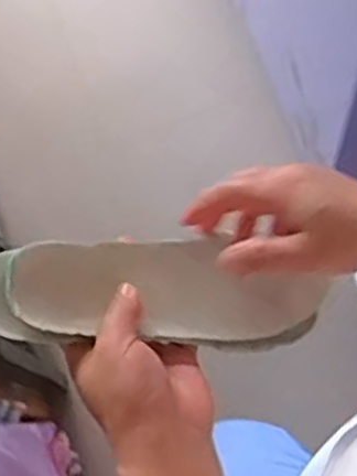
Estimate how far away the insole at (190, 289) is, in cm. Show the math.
Endpoints: (9, 289), (327, 289)
Actual span: about 20.1 cm
Span in pixels = 327 - 9 = 318 px
Focal length: about 840 px
Depth = focal length * actual span / span in pixels = 840 * 20.1 / 318 = 53.1 cm
